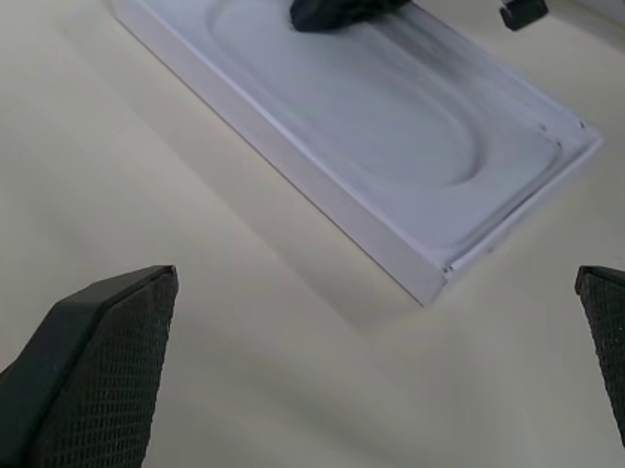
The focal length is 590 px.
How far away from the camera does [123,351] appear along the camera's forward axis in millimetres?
77

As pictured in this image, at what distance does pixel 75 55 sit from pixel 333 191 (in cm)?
11.7

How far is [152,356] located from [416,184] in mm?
130

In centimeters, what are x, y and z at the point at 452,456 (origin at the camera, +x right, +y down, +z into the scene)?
(3.7, 5.8, 15.3)

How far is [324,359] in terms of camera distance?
0.167m

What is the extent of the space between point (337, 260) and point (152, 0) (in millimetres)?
130

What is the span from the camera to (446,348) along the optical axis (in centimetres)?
17.3

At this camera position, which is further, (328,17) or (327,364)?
(328,17)

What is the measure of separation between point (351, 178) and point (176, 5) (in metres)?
0.105

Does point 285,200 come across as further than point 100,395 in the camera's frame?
Yes

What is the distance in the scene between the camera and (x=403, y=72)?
0.230 meters

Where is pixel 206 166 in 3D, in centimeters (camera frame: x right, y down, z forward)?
(-3.6, -2.3, 20.2)

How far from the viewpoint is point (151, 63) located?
0.743ft

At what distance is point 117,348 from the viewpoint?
0.247ft

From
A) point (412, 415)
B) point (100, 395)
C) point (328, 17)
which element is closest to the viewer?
point (100, 395)

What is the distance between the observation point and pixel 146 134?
0.676 ft

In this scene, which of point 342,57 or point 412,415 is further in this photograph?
point 342,57

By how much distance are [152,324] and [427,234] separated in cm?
11.4

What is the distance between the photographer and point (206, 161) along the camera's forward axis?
0.203 m

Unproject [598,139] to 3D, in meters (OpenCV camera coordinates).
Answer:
(0.104, -0.034, 0.210)

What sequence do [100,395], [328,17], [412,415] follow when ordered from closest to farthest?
[100,395] → [412,415] → [328,17]

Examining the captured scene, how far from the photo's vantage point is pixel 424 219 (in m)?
0.190

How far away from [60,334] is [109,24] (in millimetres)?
198
